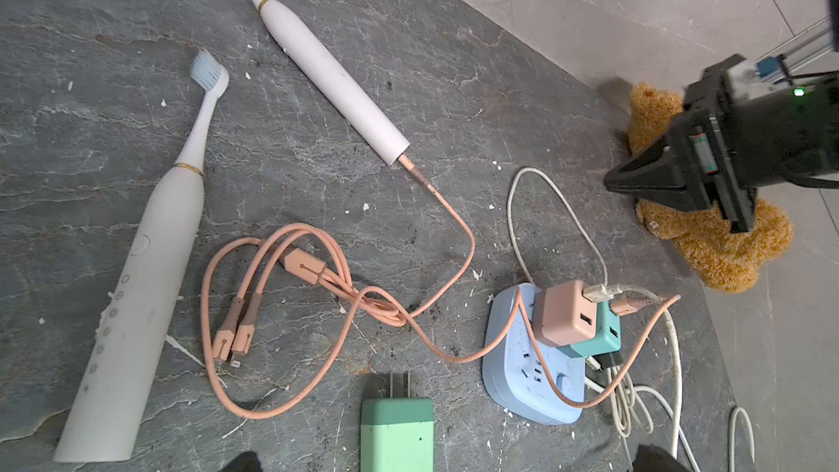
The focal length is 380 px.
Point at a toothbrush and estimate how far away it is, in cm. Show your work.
Pixel: (135, 319)
Endpoints: (90, 461), (221, 65)
Apparent size = √((221 − 90)² + (461 − 65)²) = 417 px
Real size ≈ 20.7 cm
Distance from the camera = focal length × real size ÷ apparent size = 380 × 20.7 ÷ 417 = 18.9 cm
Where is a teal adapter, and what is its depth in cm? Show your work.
Pixel: (606, 343)
Endpoints: (581, 357), (617, 315)
Apparent size = √((617 − 581)² + (357 − 315)²) = 55 px
Real size ≈ 4.3 cm
Distance from the camera = focal length × real size ÷ apparent size = 380 × 4.3 ÷ 55 = 29.7 cm
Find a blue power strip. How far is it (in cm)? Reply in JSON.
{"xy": [515, 381], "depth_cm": 28.7}
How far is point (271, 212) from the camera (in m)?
0.246
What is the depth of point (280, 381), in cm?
22.0
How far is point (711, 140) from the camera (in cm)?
24.9
